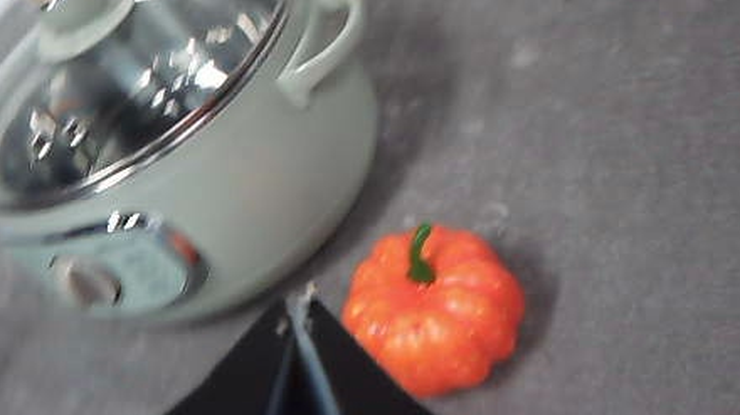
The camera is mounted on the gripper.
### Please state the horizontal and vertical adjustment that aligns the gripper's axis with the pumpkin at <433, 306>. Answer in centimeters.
right 6.2 centimetres, then down 10.6 centimetres

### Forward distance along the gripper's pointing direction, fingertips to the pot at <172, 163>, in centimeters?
23.1 centimetres

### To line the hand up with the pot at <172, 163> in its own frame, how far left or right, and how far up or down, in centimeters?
left 6.0 centimetres, then down 5.8 centimetres

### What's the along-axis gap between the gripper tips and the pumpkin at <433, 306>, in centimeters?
17.7 centimetres

